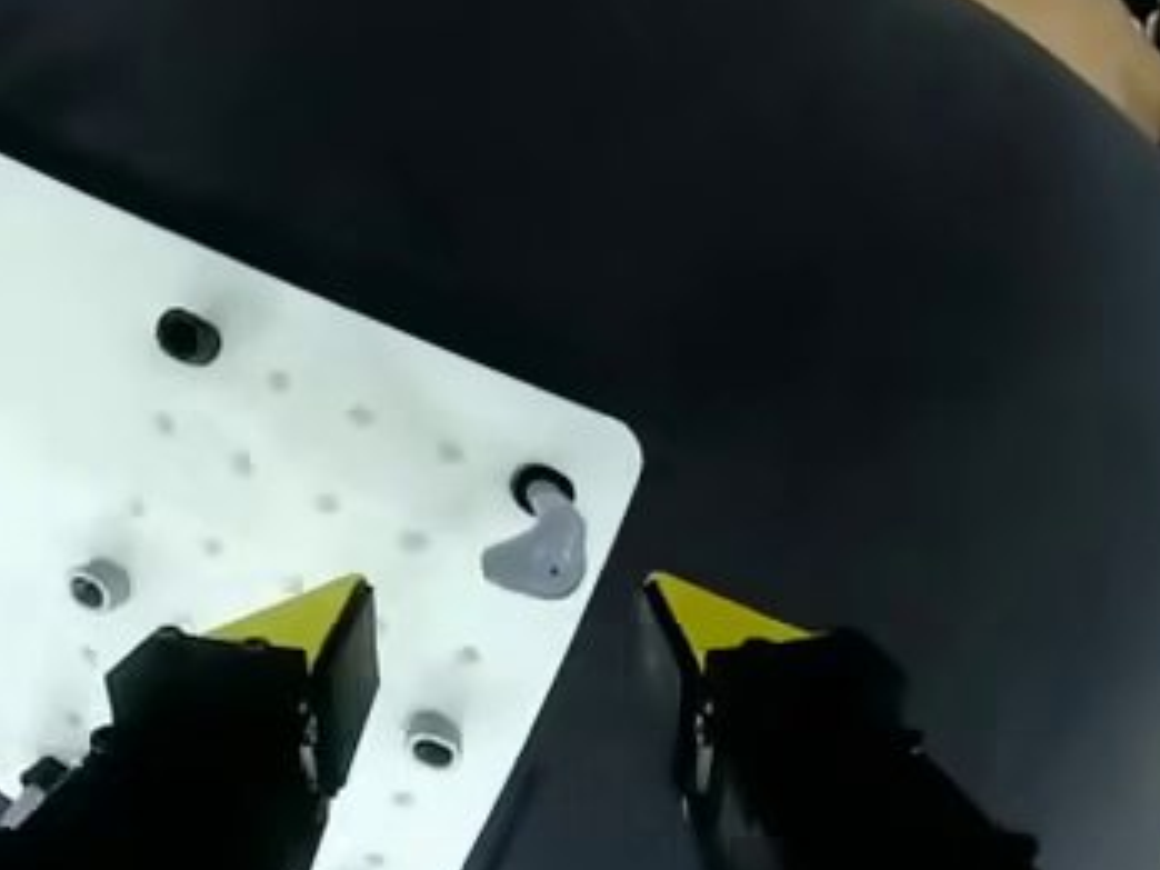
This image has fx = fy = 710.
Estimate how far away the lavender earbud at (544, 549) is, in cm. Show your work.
True size: about 1.9 cm
Edges: (515, 592), (576, 505)
Size in the image = sqrt((576 - 515)^2 + (592 - 505)^2) = 106 px
Depth = focal length * true size / size in the image = 710 * 1.9 / 106 = 12.7 cm
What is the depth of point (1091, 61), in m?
1.169
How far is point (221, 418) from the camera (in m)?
0.142
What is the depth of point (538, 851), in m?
0.141
